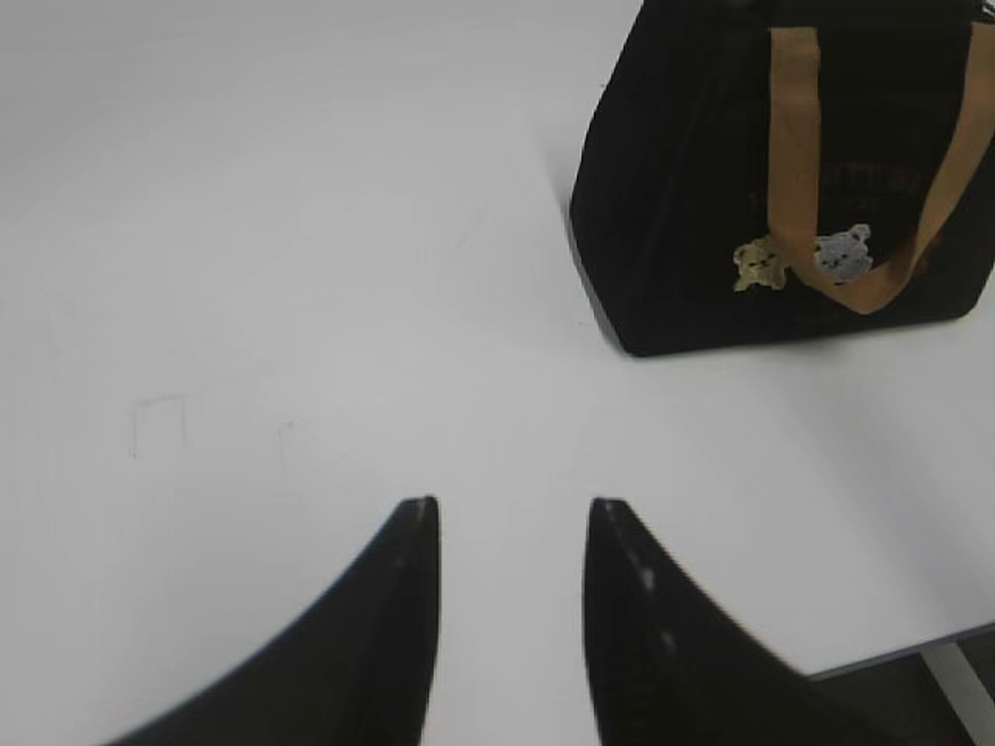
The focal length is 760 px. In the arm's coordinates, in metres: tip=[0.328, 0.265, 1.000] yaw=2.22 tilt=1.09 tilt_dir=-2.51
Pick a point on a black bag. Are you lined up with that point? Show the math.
Black bag: pixel (684, 204)
Going straight down, the gripper lands: below the image
Gap right in the image ≈ 0.086 m
Gap up in the image ≈ 0.241 m
Image right, in the arm's axes = (cos(yaw), sin(yaw)) = (cos(2.22), sin(2.22)) = (-0.605, 0.797)
Image up, in the arm's axes = (-sin(yaw), cos(yaw)) = (-0.797, -0.605)
Move = gap right × image right + gap up × image up = 0.086 × (-0.605, 0.797) + 0.241 × (-0.797, -0.605) = (-0.244, -0.077) m
Target = tip + move = (0.328, 0.265) + (-0.244, -0.077) = (0.084, 0.188) m
Distance to move = √((-0.244)² + (-0.077)²) = 0.256 m
Lined up (within 0.02 m)? 0.256 ≥ 0.02, so no
